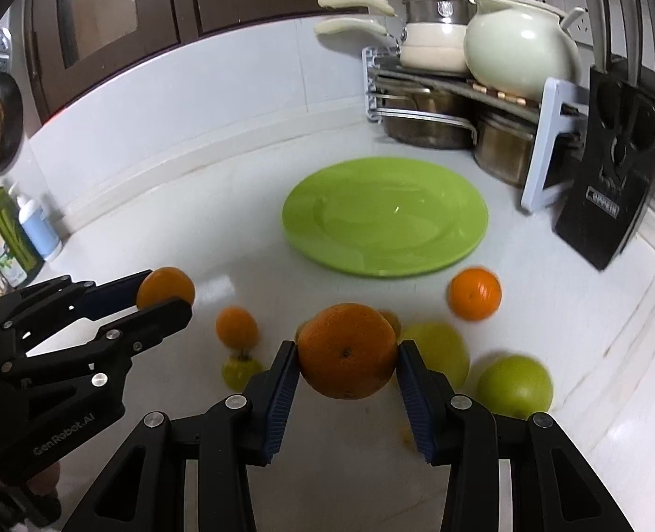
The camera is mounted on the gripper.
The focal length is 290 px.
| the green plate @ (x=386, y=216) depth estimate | 30.0 cm |
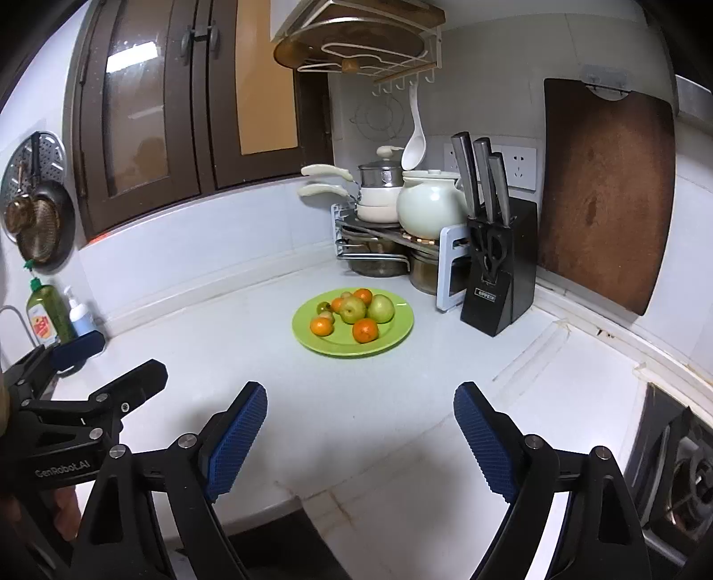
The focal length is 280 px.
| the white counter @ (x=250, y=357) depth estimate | 43.8 cm |
